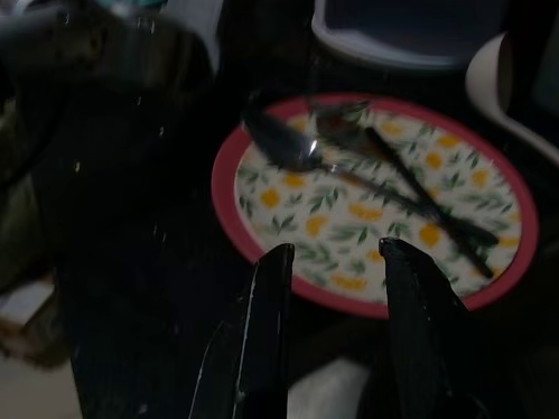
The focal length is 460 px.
Question: What's the range from the camera to pixel [476, 303]?
Answer: Roughly 23.3 cm.

Question: Could you tell me how far apart pixel [304, 68] and pixel [476, 303] really are?
Answer: I get 31.4 cm.

Question: camera to pixel [304, 68] longer than camera to pixel [359, 273]? Answer yes or no.
Answer: Yes

